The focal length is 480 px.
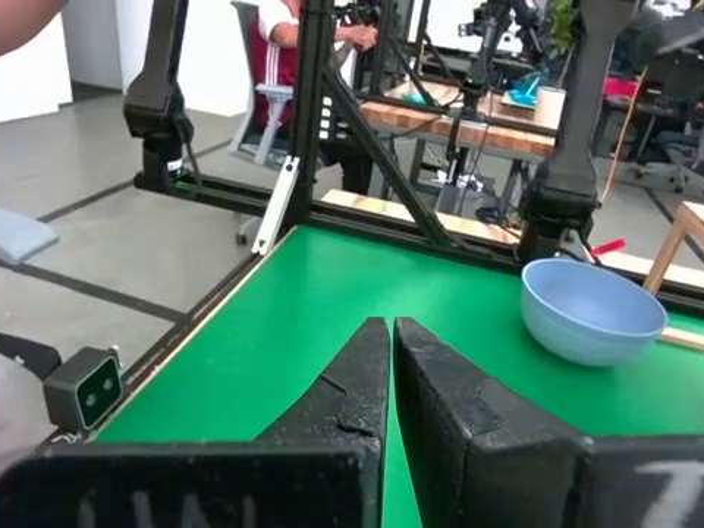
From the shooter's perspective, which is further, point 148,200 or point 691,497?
point 148,200

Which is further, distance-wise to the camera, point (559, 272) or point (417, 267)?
point (417, 267)

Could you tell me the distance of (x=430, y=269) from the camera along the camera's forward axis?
26.24 inches

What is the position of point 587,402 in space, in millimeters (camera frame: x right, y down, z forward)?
(229, 135, 459)

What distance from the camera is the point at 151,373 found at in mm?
425

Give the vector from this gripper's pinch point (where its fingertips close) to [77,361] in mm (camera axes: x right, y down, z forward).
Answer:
(-216, 54, 244)

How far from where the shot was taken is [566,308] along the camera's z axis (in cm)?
56.3

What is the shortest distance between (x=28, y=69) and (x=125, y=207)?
229.1 centimetres

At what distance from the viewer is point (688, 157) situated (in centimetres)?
405.4

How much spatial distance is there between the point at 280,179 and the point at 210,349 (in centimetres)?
30.7

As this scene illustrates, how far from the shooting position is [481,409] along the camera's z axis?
2.57 inches

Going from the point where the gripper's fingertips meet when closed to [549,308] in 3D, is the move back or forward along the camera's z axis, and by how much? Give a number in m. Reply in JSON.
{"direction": "forward", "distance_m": 0.365}

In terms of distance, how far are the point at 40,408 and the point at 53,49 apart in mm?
4800

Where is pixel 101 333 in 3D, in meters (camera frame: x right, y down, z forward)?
(-0.990, 0.276, 1.885)

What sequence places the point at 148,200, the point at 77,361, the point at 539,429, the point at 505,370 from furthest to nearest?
the point at 148,200 → the point at 505,370 → the point at 77,361 → the point at 539,429

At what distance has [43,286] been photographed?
6.979 feet

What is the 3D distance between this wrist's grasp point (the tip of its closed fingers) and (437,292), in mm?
515

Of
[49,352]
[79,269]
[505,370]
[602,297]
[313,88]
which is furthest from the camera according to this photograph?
[79,269]

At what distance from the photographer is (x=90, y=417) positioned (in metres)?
0.353

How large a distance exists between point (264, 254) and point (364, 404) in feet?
1.953

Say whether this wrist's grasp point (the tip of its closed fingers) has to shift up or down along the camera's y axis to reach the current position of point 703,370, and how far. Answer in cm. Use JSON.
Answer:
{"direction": "down", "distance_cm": 10.3}

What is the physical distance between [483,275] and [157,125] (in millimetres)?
539

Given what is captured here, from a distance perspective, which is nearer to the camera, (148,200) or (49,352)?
(49,352)

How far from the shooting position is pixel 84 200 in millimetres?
2969

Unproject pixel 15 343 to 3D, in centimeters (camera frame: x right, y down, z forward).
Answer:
(-60.3, 14.3, 85.1)

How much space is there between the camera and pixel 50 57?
170.28 inches

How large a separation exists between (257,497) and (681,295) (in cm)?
80.1
